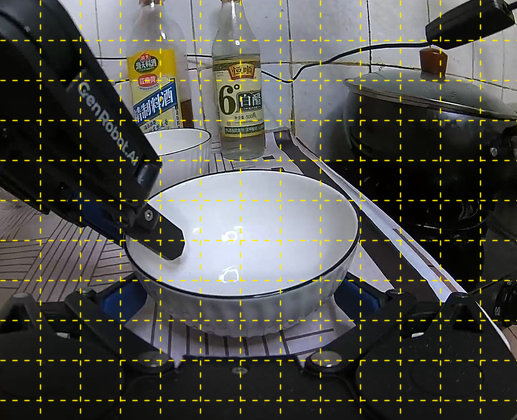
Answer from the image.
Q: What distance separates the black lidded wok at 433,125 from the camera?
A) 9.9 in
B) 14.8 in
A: A
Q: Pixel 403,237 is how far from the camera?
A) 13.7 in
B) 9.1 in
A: B
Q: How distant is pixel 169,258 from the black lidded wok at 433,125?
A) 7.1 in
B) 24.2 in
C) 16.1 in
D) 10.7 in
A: D
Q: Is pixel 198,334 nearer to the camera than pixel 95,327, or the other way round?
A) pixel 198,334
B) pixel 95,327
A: B
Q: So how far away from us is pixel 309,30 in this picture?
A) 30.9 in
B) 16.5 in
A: B
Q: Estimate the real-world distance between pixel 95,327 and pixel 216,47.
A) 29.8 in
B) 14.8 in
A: B
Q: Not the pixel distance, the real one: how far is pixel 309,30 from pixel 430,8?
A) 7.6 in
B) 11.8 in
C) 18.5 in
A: B
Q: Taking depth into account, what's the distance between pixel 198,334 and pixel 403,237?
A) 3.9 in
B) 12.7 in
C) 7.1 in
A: C
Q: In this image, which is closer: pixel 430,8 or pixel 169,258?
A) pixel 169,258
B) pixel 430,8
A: A
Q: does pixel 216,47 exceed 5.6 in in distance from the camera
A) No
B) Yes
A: B
